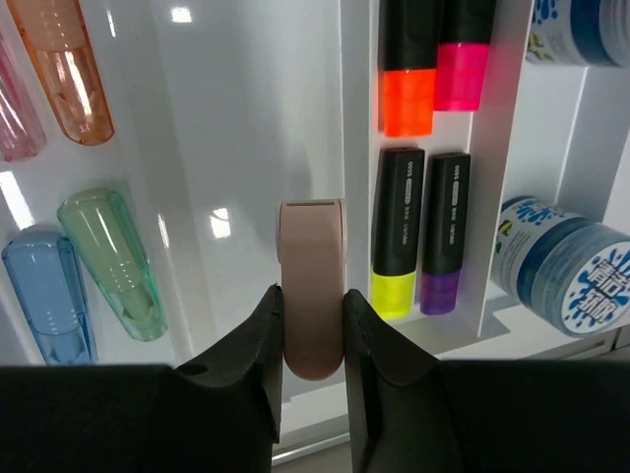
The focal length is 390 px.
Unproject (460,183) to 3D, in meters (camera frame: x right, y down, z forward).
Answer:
(0.080, -0.033, 0.223)

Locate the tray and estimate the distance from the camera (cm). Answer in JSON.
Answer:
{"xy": [246, 118], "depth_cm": 18.4}

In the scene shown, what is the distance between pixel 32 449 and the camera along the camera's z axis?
0.029 m

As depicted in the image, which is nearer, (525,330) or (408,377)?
(408,377)

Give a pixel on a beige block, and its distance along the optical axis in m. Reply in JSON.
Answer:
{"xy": [312, 251], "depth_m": 0.135}

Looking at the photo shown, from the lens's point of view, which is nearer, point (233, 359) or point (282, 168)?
point (233, 359)

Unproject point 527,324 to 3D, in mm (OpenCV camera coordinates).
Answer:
(171, 70, 321)

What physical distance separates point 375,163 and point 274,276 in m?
0.086

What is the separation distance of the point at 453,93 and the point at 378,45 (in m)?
0.044

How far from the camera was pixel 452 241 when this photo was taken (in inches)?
9.27

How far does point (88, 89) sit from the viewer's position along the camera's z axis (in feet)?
0.500

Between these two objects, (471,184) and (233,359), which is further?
(471,184)

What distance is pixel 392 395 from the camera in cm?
5.7

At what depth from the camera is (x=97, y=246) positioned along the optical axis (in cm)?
17.7

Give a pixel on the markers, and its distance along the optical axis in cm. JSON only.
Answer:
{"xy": [397, 232], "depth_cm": 22.1}

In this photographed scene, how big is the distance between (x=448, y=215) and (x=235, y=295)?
5.21 inches

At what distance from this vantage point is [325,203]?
0.469 feet

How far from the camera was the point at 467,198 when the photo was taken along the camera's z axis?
0.229m

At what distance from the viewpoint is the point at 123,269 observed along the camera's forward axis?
0.608 ft

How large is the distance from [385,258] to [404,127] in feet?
0.245
